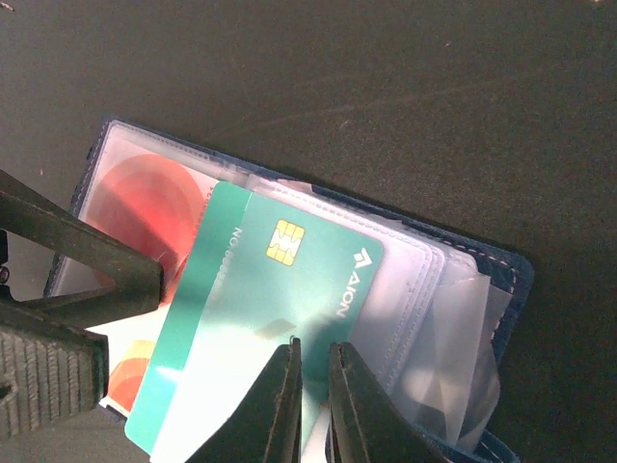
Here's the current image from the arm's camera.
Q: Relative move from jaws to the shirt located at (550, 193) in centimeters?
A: not in frame
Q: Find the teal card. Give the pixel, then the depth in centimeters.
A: (280, 289), 10.5cm
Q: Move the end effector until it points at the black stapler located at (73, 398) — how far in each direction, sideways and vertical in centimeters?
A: not in view
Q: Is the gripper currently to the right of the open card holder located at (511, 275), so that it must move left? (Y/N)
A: N
